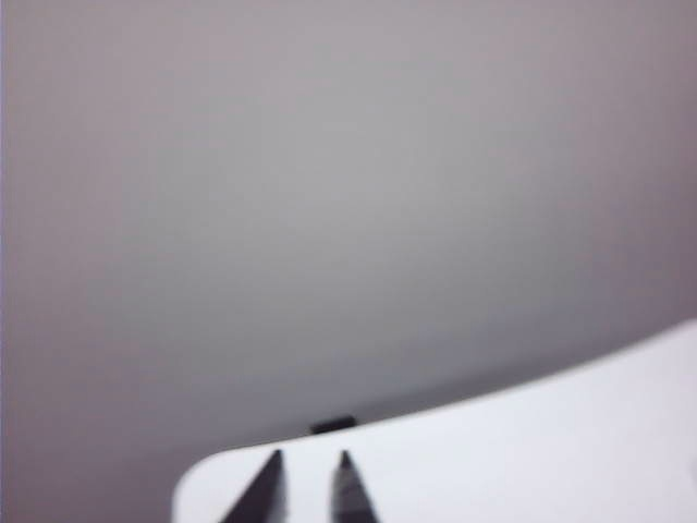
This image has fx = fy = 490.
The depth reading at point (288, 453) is 50.1 centimetres.
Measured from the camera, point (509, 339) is 89.3 centimetres away.
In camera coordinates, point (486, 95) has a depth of 70.1 centimetres.
